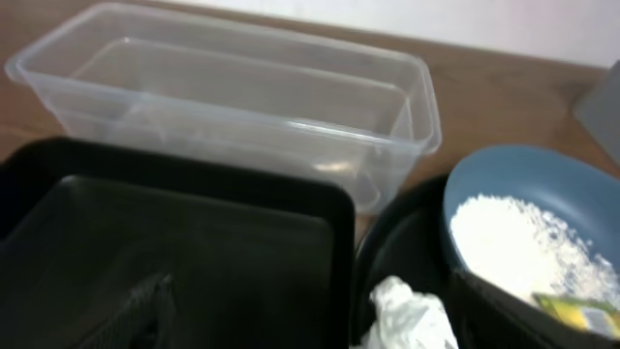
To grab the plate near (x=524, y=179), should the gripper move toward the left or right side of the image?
right

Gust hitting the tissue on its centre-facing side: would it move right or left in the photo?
right

